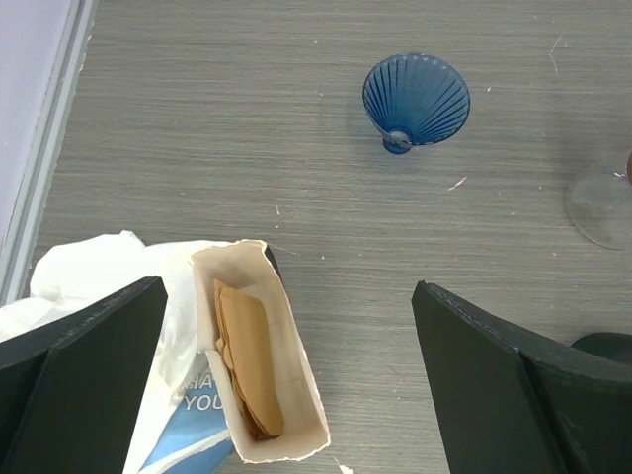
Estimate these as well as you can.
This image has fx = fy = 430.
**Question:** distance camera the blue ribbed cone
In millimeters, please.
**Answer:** The blue ribbed cone is at a depth of 411 millimeters.

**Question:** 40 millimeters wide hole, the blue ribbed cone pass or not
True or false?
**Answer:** False

